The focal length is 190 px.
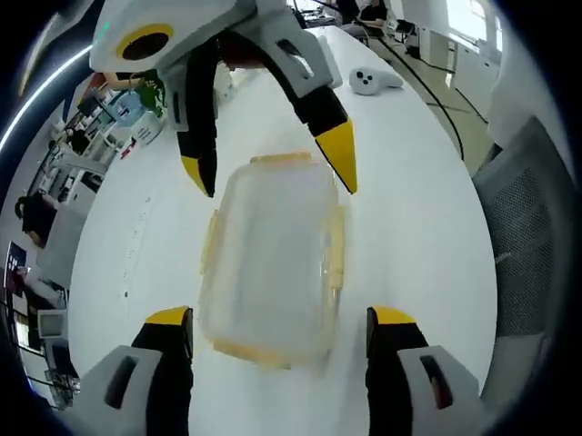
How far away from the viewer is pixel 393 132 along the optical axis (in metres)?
0.26

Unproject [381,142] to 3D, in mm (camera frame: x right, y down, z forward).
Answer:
(143, -119, 252)

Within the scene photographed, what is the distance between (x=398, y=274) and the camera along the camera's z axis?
172 mm

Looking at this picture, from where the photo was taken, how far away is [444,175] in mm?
202

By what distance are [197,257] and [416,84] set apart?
287.7 centimetres

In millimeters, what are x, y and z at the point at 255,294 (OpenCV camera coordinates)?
(-37, 84, 202)

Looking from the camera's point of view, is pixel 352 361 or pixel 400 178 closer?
pixel 352 361

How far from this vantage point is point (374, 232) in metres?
0.20

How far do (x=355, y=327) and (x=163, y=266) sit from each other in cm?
28.2

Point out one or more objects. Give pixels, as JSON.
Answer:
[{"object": "container", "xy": [272, 264]}]

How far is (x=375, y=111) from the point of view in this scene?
28.7 centimetres

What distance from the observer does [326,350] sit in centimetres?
15.8

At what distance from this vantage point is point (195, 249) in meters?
0.25

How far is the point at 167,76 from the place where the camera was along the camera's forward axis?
0.294ft

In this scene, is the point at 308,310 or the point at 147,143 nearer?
the point at 308,310

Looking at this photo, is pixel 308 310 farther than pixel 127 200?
No

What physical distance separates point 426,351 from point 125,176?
752 mm

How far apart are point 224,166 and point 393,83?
1.316 feet
